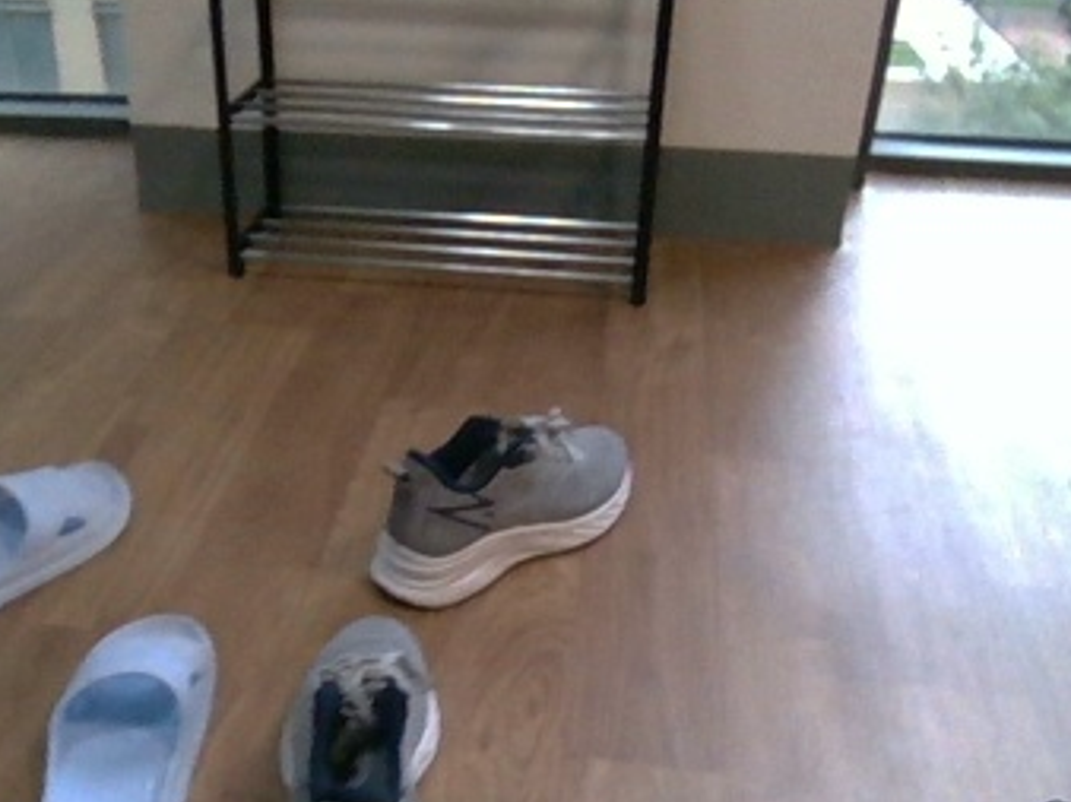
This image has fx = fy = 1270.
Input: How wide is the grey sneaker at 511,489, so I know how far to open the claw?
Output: 0.11 m
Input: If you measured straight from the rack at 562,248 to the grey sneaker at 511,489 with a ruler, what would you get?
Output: 0.72 m
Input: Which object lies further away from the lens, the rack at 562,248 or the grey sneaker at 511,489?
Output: the rack
